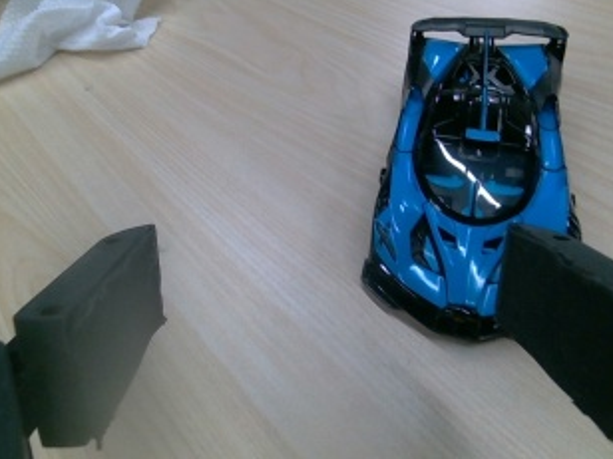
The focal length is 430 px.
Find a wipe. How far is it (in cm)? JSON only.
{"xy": [62, 16], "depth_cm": 27.8}
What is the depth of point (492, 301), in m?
0.137
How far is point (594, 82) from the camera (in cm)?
21.8
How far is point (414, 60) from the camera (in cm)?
19.9
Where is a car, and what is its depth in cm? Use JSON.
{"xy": [474, 179], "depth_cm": 15.6}
